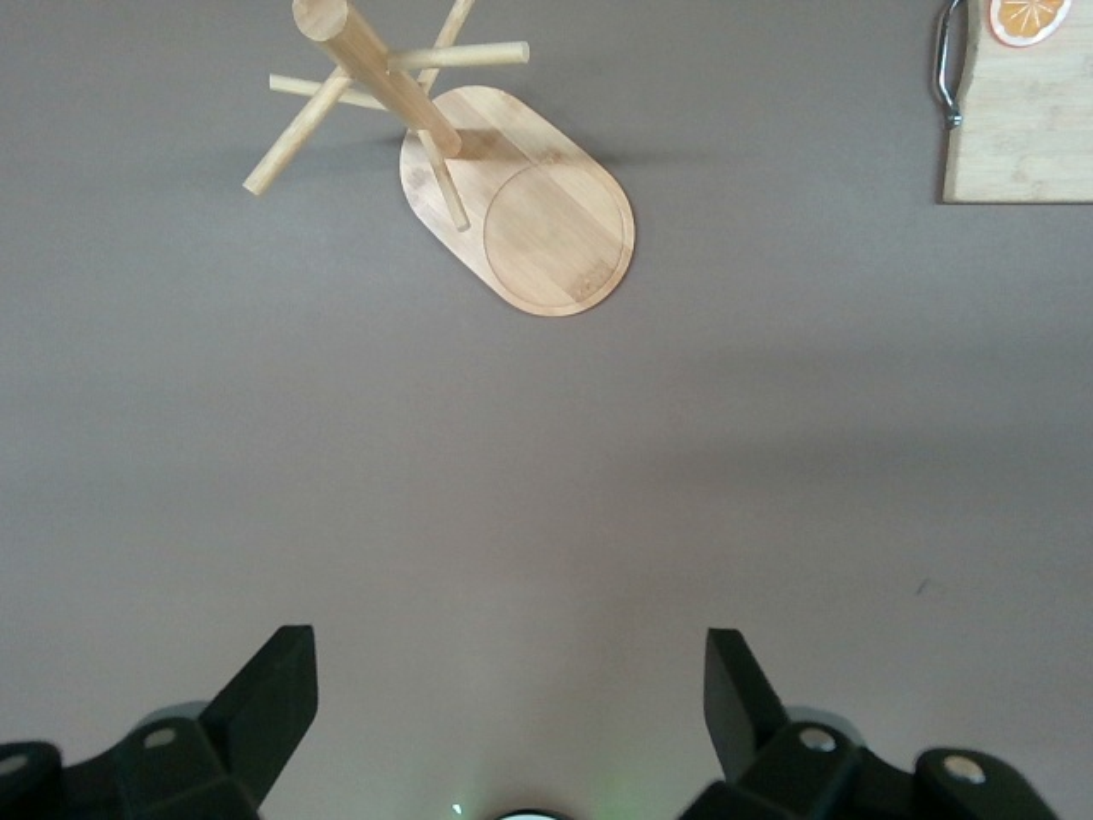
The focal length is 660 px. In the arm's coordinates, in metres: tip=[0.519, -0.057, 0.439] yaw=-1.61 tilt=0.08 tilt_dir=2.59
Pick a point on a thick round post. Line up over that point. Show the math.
Thick round post: at (397, 86)
Where the gripper would land: (561, 406)
Error right in the picture ≈ -0.083 m
Error up in the picture ≈ 0.214 m
Picture right, in the arm's axes = (cos(yaw), sin(yaw)) = (cos(-1.61), sin(-1.61)) = (-0.039, -0.999)
Picture up, in the arm's axes = (-sin(yaw), cos(yaw)) = (0.999, -0.039)
Move = error right · picture right + error up · picture up = -0.083 · (-0.039, -0.999) + 0.214 · (0.999, -0.039) = (0.217, 0.075) m
New position = tip + move = (0.519, -0.057) + (0.217, 0.075) = (0.736, 0.018) m
Length of the move = √(0.217² + 0.075²) = 0.230 m
Lined up already (within 0.02 m)? 0.230 ≥ 0.02, so no
